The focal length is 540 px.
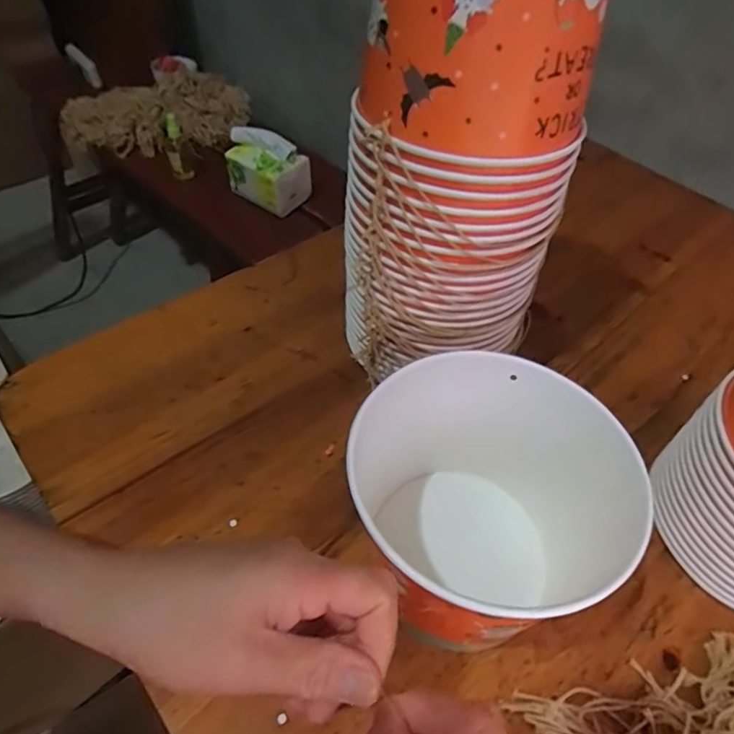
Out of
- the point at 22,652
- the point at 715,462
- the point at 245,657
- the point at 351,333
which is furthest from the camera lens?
the point at 22,652

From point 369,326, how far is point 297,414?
0.10 metres

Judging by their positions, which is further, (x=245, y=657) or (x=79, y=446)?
(x=79, y=446)

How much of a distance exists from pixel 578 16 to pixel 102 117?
1.11 m

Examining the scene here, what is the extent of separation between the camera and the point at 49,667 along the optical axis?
594 millimetres

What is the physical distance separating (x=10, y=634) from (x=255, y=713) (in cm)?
40.8

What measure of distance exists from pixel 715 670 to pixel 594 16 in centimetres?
41.3

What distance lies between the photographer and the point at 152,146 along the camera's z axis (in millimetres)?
1137

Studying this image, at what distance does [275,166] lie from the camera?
0.96m

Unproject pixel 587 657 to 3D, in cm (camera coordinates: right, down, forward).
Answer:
(14.9, 19.6, 35.7)

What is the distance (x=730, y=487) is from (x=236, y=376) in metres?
0.40

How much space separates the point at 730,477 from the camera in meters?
0.35

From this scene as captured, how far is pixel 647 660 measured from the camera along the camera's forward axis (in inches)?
14.01

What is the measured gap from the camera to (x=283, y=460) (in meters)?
0.45

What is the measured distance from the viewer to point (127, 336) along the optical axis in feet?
1.72

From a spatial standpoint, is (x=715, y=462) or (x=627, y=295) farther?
(x=627, y=295)

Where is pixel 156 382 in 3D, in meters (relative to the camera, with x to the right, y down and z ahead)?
(-0.189, 0.014, 0.492)

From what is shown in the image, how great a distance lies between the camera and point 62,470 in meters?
0.43

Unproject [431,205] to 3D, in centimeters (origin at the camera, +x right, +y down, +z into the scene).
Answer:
(4.3, -10.7, 35.3)

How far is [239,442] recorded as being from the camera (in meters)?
0.46

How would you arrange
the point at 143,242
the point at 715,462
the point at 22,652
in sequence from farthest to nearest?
the point at 143,242 > the point at 22,652 > the point at 715,462

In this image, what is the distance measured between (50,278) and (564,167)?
1.50 metres

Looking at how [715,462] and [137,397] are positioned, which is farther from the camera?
[137,397]
